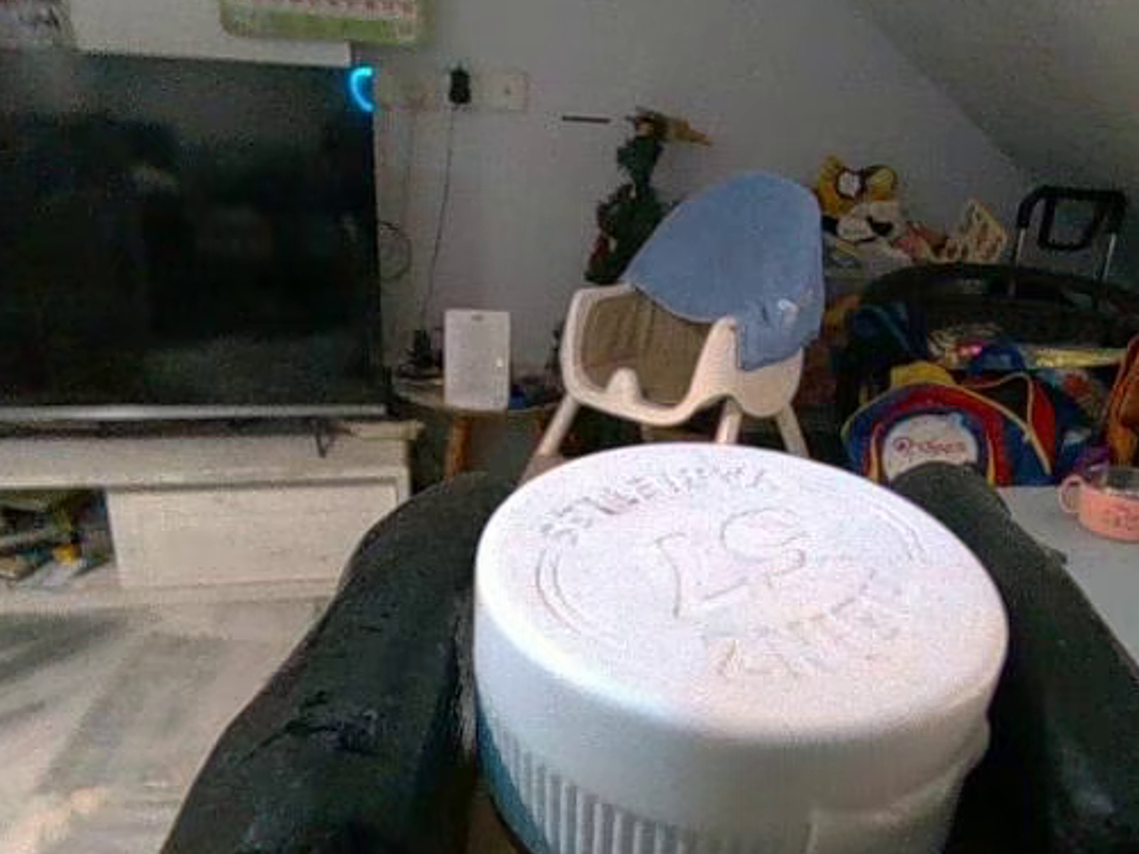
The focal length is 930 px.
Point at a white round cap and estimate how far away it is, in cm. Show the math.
Pixel: (741, 652)
Edges: (474, 641), (983, 746)
Apparent size = √((983 - 474)² + (746 - 641)²) = 520 px
Real size ≈ 3.4 cm
Depth = focal length · real size / apparent size = 930 · 3.4 / 520 = 6.1 cm
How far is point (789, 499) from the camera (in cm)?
7.3
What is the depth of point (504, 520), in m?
0.069
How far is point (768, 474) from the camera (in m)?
0.076
